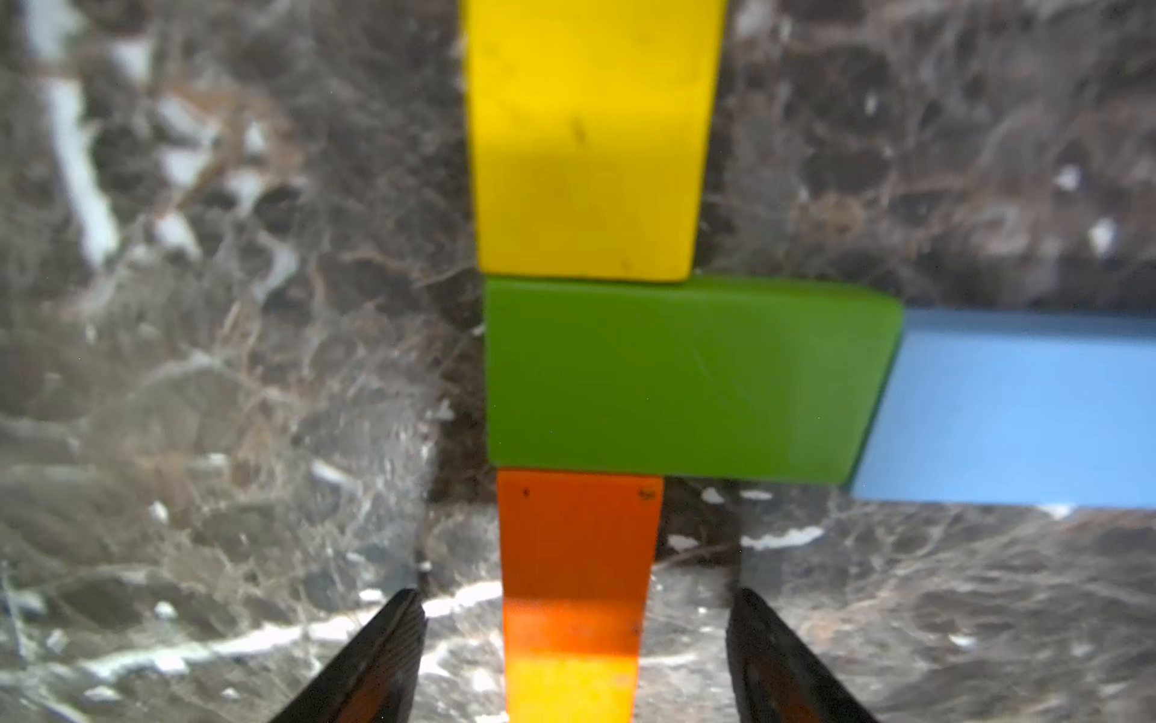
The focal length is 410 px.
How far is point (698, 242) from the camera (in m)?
0.067
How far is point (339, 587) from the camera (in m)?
0.099
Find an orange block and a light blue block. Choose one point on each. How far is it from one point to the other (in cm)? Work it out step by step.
Orange block: at (579, 550), depth: about 7.4 cm
Light blue block: at (1013, 406), depth: about 6.1 cm
Difference in the image plane: about 7.1 cm
Depth difference = 7.4 - 6.1 = 1.3 cm
Straight-line distance = sqrt(difference in the image plane^2 + depth difference^2) = sqrt(7.1^2 + 1.3^2) = 7.2 cm
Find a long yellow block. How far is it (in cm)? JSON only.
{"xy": [589, 137], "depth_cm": 4.9}
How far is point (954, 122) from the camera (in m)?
0.061
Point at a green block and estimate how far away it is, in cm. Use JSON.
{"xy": [680, 381], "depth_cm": 6.1}
